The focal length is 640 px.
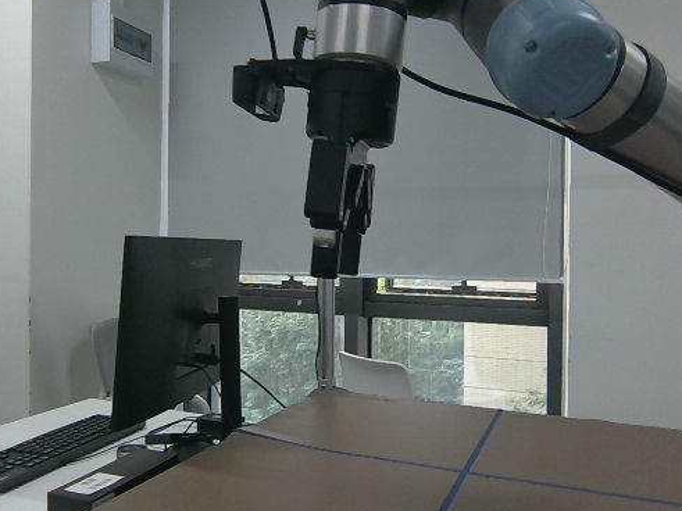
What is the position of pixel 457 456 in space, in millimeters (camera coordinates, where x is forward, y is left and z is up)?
(1044, -187, -322)

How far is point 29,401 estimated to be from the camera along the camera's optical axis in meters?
2.222

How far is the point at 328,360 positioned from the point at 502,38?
3.562ft

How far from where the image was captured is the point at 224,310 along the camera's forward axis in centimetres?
123.1

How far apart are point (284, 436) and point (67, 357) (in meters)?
1.570

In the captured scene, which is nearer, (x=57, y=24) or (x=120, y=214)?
(x=57, y=24)

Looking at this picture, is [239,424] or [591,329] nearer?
[239,424]

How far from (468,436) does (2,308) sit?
5.904ft

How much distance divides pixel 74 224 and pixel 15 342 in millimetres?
480

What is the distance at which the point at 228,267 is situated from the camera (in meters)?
1.426

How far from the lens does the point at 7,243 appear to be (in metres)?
2.222

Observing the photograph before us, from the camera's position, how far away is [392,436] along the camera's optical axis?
44.54 inches

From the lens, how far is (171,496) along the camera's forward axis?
842 millimetres

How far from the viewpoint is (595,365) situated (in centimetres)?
234.9

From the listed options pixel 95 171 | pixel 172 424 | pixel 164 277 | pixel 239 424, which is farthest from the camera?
pixel 95 171

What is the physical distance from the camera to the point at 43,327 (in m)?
2.271

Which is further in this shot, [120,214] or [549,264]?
[120,214]

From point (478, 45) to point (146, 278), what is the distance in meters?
0.730

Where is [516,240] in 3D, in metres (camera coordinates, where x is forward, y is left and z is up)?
(2.479, -0.663, 0.056)

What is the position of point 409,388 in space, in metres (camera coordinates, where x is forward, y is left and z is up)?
(2.119, -0.221, -0.433)

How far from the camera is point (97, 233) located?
2528 millimetres

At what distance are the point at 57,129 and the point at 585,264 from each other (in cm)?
197.4

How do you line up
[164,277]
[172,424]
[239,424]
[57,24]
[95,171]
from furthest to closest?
[95,171] → [57,24] → [172,424] → [239,424] → [164,277]
